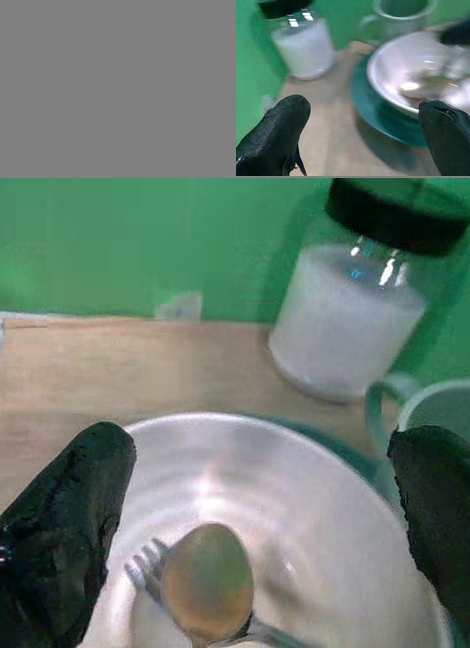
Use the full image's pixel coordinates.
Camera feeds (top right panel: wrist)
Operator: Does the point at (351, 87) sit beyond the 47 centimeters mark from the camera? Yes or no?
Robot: no
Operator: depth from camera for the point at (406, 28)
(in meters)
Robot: approx. 0.245 meters
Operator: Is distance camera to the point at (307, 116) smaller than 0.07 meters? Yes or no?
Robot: no
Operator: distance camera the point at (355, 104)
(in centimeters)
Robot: approx. 22.8 centimeters
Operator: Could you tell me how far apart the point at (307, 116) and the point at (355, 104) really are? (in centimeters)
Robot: approx. 13.7 centimeters
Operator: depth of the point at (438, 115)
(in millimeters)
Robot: approx. 80 millimeters
